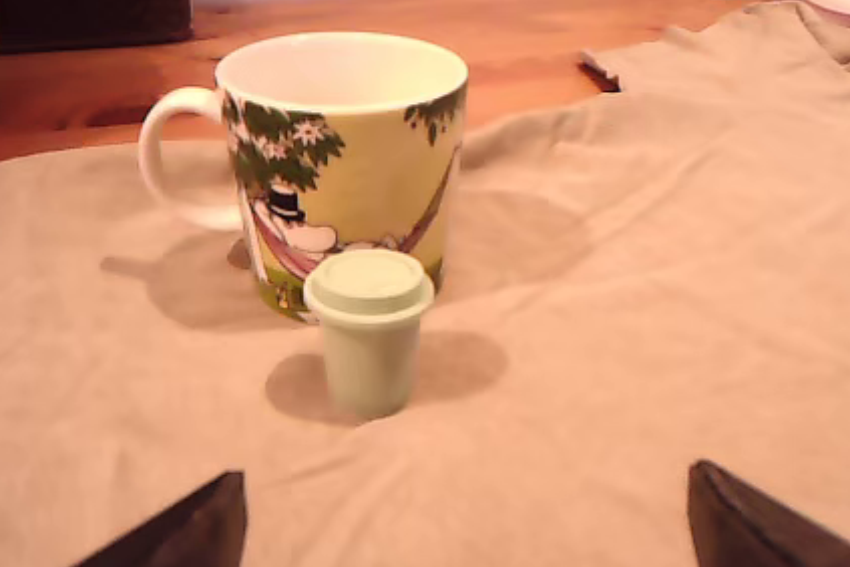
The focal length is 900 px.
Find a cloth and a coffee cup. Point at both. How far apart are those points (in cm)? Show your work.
Cloth: pixel (742, 346), depth ≈ 30.0 cm
Coffee cup: pixel (344, 165), depth ≈ 27.2 cm
Offset across the image ≈ 14.1 cm
Depth offset = 30.0 - 27.2 = 2.8 cm
Straight-line distance = sqrt(offset across the image^2 + depth offset^2) = sqrt(14.1^2 + 2.8^2) = 14.4 cm
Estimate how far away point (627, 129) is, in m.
0.453
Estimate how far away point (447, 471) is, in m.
0.245
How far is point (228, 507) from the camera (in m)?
0.120
